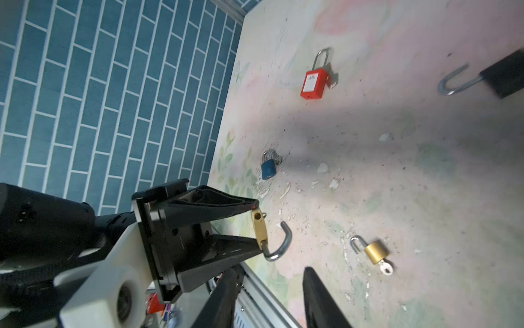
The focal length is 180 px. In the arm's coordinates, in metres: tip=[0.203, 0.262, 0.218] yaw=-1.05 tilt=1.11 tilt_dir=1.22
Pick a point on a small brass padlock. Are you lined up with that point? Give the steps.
Small brass padlock: at (375, 249)
Going straight down, the gripper lands at: (404, 249)
Offset right in the image ≈ -0.028 m
Offset up in the image ≈ -0.001 m
Image right, in the arm's axes = (cos(yaw), sin(yaw)) = (cos(-1.05), sin(-1.05)) = (0.498, -0.867)
Image up, in the arm's axes = (-sin(yaw), cos(yaw)) = (0.867, 0.498)
Move = offset right × image right + offset up × image up = -0.028 × (0.498, -0.867) + (-0.001) × (0.867, 0.498) = (-0.015, 0.024) m
New position = tip + move = (0.203, 0.262) + (-0.015, 0.024) = (0.188, 0.286) m
Distance to move = √((-0.015)² + 0.024²) = 0.028 m
Lined up (within 0.02 m)? 0.028 ≥ 0.02, so no
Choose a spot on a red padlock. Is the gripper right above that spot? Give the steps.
Red padlock: at (317, 76)
Going straight down, the gripper lands at: (404, 249)
Offset right in the image ≈ -0.076 m
Offset up in the image ≈ 0.273 m
Image right, in the arm's axes = (cos(yaw), sin(yaw)) = (cos(-1.05), sin(-1.05)) = (0.498, -0.867)
Image up, in the arm's axes = (-sin(yaw), cos(yaw)) = (0.867, 0.498)
Move = offset right × image right + offset up × image up = -0.076 × (0.498, -0.867) + 0.273 × (0.867, 0.498) = (0.199, 0.202) m
New position = tip + move = (0.203, 0.262) + (0.199, 0.202) = (0.402, 0.464) m
Distance to move = √(0.199² + 0.202²) = 0.284 m
Lined up (within 0.02 m)? 0.284 ≥ 0.02, so no
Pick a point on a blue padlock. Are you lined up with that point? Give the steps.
Blue padlock: at (270, 157)
Going straight down, the gripper lands at: (404, 249)
Offset right in the image ≈ -0.231 m
Offset up in the image ≈ 0.174 m
Image right, in the arm's axes = (cos(yaw), sin(yaw)) = (cos(-1.05), sin(-1.05)) = (0.498, -0.867)
Image up, in the arm's axes = (-sin(yaw), cos(yaw)) = (0.867, 0.498)
Move = offset right × image right + offset up × image up = -0.231 × (0.498, -0.867) + 0.174 × (0.867, 0.498) = (0.036, 0.287) m
New position = tip + move = (0.203, 0.262) + (0.036, 0.287) = (0.239, 0.549) m
Distance to move = √(0.036² + 0.287²) = 0.289 m
Lined up (within 0.02 m)? 0.289 ≥ 0.02, so no
